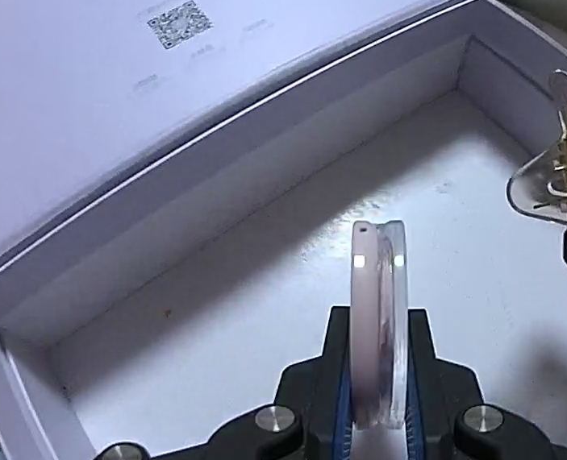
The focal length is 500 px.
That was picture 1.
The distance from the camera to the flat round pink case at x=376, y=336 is 3.6in.
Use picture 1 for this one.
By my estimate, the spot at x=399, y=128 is 8.0in from the camera.
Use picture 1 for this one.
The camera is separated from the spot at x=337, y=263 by 7.1in.
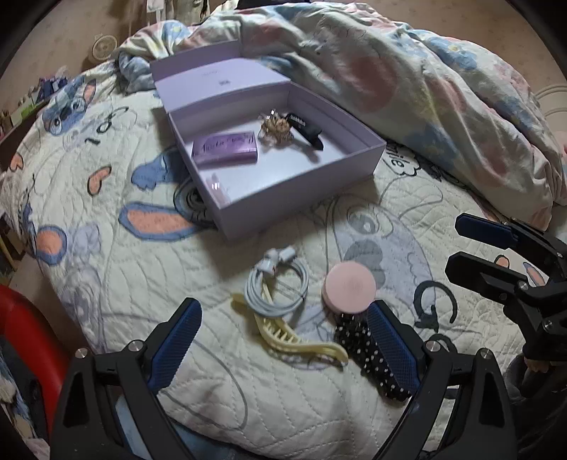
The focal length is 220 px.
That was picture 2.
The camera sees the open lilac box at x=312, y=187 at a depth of 8.7in.
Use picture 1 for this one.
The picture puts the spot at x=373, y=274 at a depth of 3.8in.
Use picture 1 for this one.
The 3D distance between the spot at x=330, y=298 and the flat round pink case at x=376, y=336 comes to 3.3in.
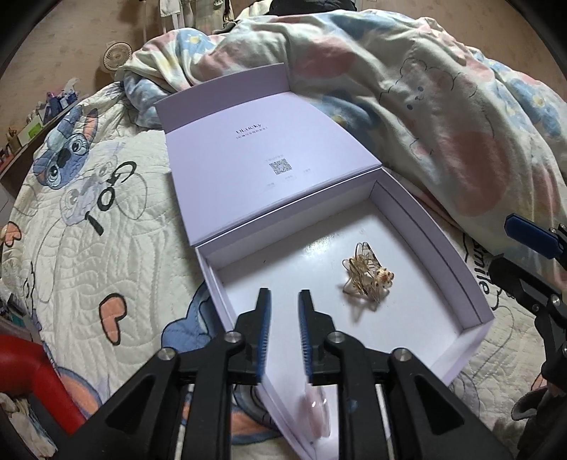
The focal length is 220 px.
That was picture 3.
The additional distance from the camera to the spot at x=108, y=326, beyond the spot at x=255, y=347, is 4.4in.
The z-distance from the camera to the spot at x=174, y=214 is 10.3in.
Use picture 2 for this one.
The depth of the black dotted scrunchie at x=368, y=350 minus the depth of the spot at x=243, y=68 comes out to -7.4in.
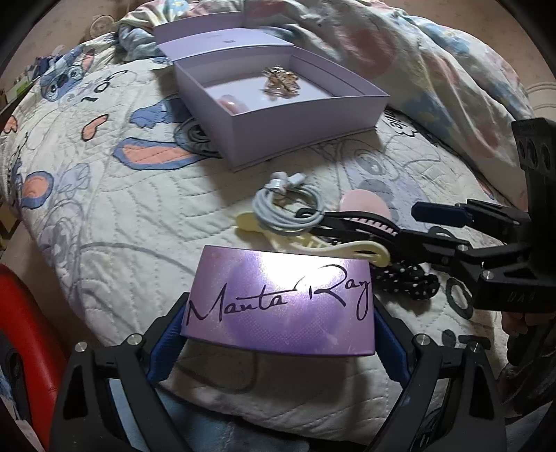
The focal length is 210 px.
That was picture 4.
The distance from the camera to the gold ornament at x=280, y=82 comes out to 9.8in.
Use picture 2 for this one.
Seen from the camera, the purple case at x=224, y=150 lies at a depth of 10.4in.
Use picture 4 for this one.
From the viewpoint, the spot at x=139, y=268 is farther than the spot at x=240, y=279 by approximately 1.0in.
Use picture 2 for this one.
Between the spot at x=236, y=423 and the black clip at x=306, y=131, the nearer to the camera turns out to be the spot at x=236, y=423.
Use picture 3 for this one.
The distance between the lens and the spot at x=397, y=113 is 9.7in.
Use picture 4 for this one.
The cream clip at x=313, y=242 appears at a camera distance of 5.5in.
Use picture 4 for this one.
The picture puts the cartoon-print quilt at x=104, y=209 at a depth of 5.5in.
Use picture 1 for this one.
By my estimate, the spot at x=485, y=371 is 6.2in from the camera.
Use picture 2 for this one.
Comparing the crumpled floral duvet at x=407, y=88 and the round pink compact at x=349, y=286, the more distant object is the crumpled floral duvet.
